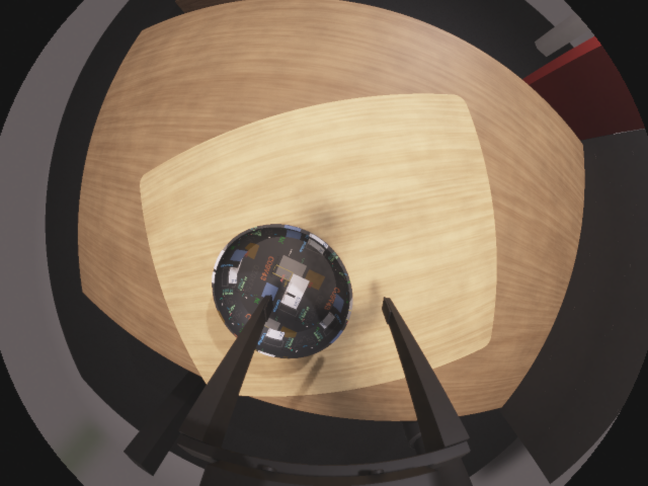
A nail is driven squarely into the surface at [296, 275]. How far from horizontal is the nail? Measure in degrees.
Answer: Around 90°
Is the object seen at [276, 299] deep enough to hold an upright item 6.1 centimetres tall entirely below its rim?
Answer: No
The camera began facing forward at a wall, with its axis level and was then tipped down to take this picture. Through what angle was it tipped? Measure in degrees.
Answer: Around 82°
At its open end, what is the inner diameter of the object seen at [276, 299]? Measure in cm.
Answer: Around 12.9 centimetres
